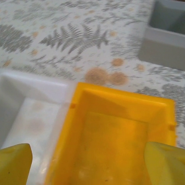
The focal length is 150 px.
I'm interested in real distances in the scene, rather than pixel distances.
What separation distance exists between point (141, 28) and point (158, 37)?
12.1 cm

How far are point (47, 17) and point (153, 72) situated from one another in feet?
0.962

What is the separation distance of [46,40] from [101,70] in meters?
0.153

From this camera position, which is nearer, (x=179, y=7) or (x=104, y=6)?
(x=179, y=7)

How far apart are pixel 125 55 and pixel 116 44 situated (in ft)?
0.118

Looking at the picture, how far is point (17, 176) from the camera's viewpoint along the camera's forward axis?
0.075 m

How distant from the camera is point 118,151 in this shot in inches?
8.92

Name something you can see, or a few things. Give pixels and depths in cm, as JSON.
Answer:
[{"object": "white bin", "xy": [19, 111], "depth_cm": 25.6}, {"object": "orange bin", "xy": [116, 146], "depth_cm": 22.9}]

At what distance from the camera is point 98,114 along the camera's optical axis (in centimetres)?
25.2

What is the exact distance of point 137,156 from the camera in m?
0.222

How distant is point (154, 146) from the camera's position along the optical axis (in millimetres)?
83

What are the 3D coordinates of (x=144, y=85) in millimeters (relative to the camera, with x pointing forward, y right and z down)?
(277, 95, -12)

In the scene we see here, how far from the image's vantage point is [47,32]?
0.355 m

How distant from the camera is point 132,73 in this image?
0.957 ft

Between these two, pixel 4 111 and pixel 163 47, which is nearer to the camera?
pixel 4 111

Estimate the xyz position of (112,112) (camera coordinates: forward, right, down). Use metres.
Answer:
(0.239, 0.032, 0.032)

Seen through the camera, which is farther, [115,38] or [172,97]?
[115,38]

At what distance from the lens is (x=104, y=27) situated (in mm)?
353
